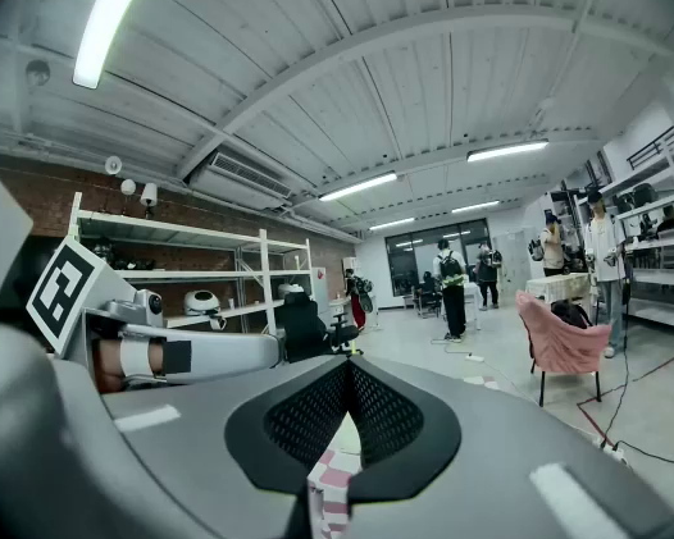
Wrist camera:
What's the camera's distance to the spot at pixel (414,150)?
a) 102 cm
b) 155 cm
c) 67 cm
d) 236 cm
d)
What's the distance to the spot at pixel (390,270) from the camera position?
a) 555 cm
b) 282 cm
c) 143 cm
a)
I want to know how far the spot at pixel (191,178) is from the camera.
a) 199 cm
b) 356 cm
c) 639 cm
a)
